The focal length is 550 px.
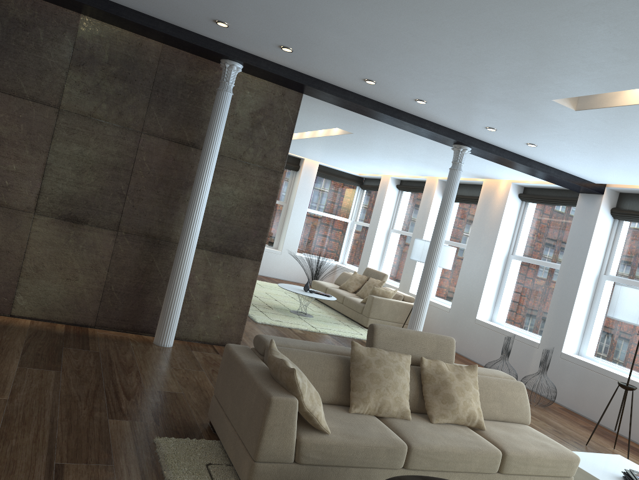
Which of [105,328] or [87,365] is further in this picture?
[105,328]

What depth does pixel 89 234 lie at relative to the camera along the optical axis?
5.39m

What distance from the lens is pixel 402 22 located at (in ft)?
12.1

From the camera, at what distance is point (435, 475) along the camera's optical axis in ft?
11.7

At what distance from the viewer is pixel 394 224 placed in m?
12.8

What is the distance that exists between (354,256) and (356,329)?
16.4ft

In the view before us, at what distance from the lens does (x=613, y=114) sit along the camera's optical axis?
444 cm

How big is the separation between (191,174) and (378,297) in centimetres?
477

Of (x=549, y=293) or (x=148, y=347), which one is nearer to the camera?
(x=148, y=347)

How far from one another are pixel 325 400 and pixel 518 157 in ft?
14.6

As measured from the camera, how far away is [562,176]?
718 cm

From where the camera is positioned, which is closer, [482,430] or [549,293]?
[482,430]

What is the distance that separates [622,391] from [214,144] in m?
5.60

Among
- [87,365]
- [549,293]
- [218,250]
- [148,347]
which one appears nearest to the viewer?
[87,365]

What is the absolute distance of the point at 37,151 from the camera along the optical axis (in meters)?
5.12

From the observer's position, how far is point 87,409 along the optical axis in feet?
12.0

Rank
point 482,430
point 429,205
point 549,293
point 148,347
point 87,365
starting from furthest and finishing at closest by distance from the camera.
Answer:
point 429,205
point 549,293
point 148,347
point 87,365
point 482,430

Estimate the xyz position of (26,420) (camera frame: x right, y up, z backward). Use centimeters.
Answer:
(-175, -108, -330)

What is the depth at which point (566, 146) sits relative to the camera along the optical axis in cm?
585

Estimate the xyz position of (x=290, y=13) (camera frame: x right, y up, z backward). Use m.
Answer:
(-0.21, 1.65, -4.03)

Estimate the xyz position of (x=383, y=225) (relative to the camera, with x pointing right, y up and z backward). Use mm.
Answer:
(1476, 338, -12770)

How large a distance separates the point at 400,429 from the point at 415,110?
3.55 metres

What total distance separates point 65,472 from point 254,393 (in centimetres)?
105
